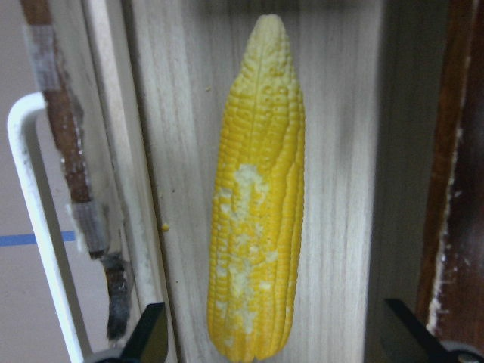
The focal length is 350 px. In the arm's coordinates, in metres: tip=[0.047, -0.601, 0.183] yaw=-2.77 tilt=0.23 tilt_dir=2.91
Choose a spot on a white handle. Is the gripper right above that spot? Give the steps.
White handle: at (26, 110)
Spot straight below the gripper: (262, 288)
Error right in the picture ~ -0.101 m
Error up in the picture ~ 0.090 m
Picture right, in the arm's axes = (cos(yaw), sin(yaw)) = (cos(-2.77), sin(-2.77)) = (-0.932, -0.363)
Picture up, in the arm's axes = (-sin(yaw), cos(yaw)) = (0.363, -0.932)
Move = error right * picture right + error up * picture up = -0.101 * (-0.932, -0.363) + 0.090 * (0.363, -0.932) = (0.127, -0.047) m
New position = tip + move = (0.047, -0.601) + (0.127, -0.047) = (0.174, -0.648) m
Distance to move = sqrt(0.127**2 + (-0.047)**2) = 0.135 m
Lined up (within 0.02 m)? 0.135 >= 0.02, so no
